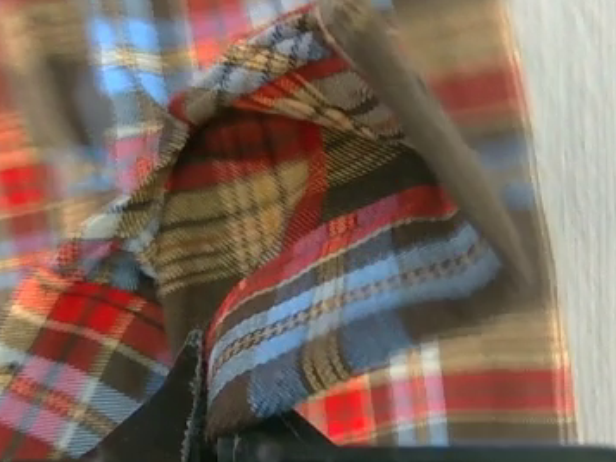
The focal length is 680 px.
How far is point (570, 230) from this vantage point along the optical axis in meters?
0.273

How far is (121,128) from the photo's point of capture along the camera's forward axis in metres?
0.266

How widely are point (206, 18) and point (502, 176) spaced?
0.415 ft

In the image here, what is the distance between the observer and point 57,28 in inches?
10.75

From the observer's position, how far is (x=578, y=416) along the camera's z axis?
0.928 ft

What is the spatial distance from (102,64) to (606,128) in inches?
7.65

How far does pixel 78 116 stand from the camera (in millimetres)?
274

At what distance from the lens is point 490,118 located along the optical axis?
261mm

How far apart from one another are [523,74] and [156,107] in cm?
13.9

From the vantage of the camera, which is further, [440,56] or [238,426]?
[440,56]

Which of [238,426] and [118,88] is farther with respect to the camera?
[118,88]

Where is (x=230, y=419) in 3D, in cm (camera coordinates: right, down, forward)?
(-1.1, 2.7, 9.6)

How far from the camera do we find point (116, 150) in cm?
26.8

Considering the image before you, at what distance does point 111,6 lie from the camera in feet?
0.853

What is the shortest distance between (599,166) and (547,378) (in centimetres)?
8.3

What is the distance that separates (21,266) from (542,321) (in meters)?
0.221

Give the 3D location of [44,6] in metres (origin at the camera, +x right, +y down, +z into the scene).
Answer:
(-0.109, -0.093, 0.273)

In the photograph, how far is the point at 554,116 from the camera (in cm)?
26.9

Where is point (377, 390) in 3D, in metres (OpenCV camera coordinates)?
(0.028, 0.066, 0.280)

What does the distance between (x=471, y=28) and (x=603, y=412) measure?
0.160 m

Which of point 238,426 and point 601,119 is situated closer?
point 238,426
